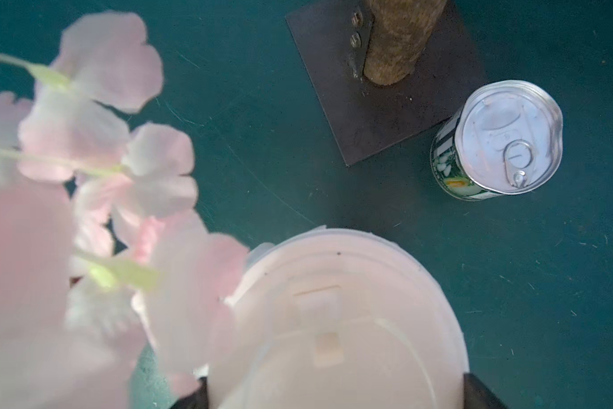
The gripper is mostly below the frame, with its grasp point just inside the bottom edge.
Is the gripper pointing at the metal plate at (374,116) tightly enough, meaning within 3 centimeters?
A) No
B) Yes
A
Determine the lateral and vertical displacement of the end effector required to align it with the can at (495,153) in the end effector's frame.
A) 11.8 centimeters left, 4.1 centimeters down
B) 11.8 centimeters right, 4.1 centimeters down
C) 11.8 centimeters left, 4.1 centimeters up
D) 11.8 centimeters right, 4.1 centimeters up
D
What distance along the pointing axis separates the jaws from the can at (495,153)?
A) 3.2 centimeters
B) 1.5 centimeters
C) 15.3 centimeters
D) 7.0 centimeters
C
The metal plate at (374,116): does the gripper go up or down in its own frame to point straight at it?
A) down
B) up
B
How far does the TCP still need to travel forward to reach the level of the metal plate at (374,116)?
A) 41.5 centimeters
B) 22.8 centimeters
B
